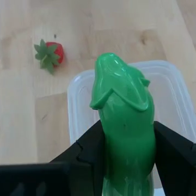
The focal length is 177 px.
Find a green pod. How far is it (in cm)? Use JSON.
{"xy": [122, 122], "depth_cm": 8.6}
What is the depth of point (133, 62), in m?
0.255
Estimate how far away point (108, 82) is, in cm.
9.0
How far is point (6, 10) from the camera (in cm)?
28.5
